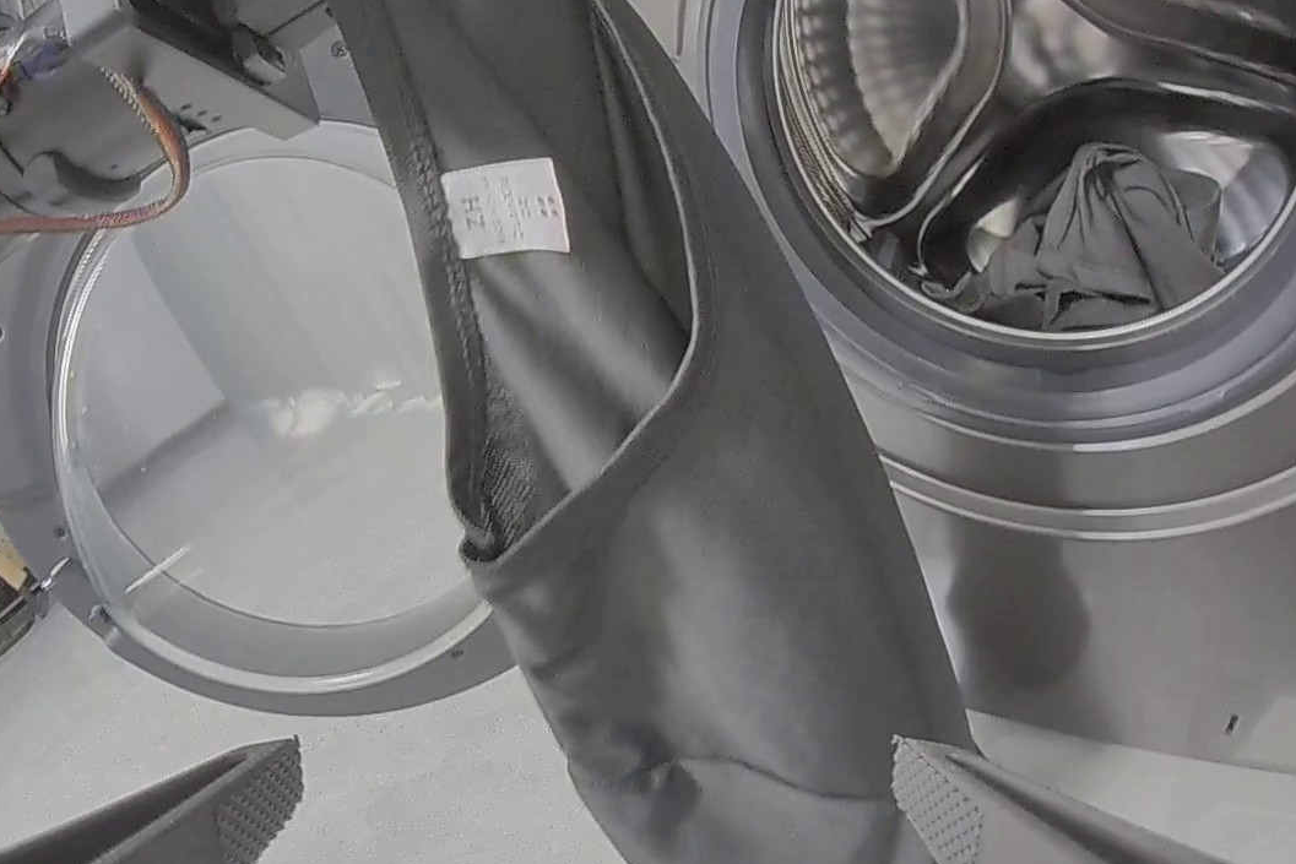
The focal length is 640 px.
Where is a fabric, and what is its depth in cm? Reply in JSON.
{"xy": [693, 563], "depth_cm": 18.1}
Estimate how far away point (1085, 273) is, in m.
0.36
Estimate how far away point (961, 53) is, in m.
0.44
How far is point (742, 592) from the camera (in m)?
0.18
